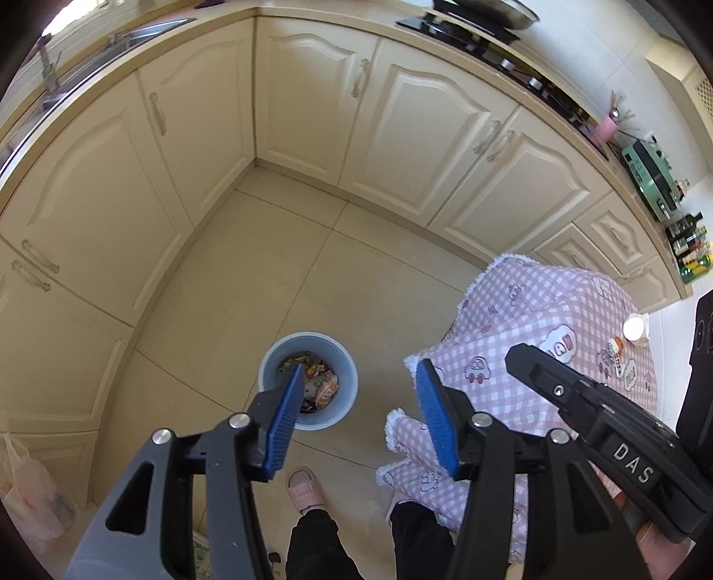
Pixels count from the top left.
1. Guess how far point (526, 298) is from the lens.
About 0.520 m from the camera.
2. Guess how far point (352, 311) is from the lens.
About 1.007 m from the camera.
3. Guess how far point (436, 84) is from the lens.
About 0.555 m from the camera.
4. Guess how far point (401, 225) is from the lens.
About 1.189 m from the camera.
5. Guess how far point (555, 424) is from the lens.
About 0.258 m from the camera.
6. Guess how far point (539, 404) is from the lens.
About 0.287 m from the camera.
